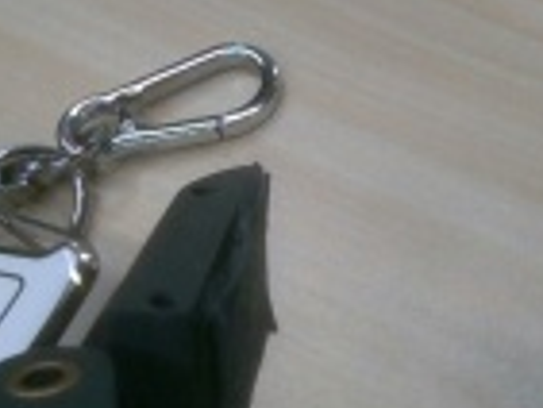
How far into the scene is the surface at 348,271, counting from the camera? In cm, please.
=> 14.5 cm
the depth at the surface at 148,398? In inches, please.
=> 2.9 in
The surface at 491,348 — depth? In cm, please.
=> 13.0 cm
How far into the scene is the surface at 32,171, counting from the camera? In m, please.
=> 0.167 m
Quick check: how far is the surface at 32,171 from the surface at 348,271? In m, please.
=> 0.066 m
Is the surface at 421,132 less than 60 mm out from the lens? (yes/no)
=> No
